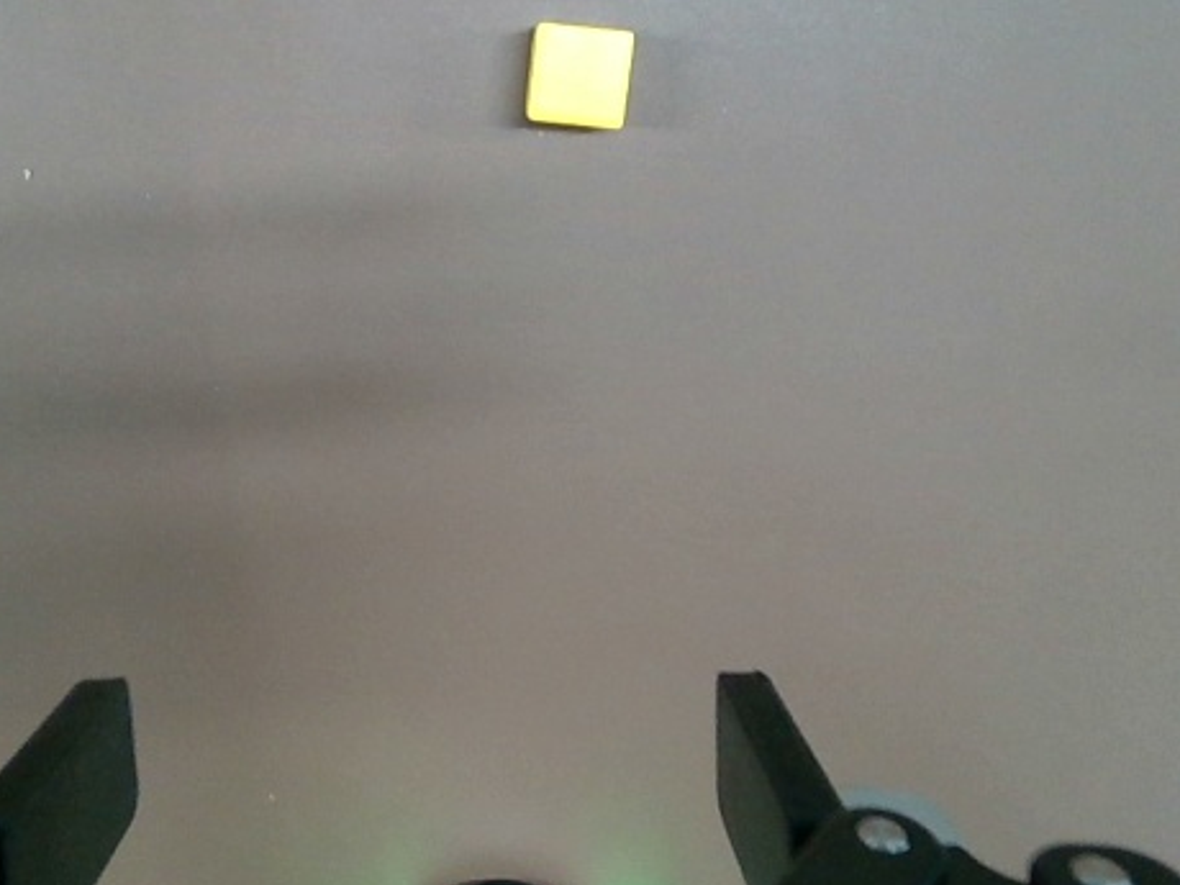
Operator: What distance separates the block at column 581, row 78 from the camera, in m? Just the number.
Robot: 0.527
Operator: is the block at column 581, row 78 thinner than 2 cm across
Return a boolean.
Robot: False
